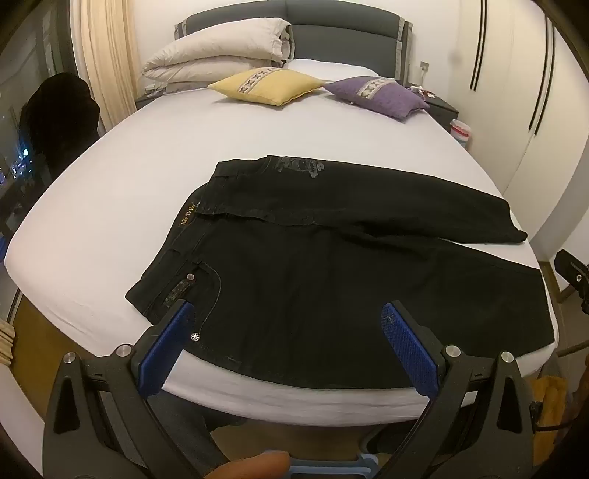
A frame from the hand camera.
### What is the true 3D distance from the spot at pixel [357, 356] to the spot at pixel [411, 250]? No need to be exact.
approximately 20 centimeters

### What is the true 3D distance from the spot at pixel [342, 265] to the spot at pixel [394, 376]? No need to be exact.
approximately 17 centimeters

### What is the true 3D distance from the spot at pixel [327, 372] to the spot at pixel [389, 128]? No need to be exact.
approximately 85 centimeters

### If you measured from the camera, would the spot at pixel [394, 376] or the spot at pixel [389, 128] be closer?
the spot at pixel [394, 376]

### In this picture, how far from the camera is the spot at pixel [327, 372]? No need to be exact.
approximately 24 centimeters

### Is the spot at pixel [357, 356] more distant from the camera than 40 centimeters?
no

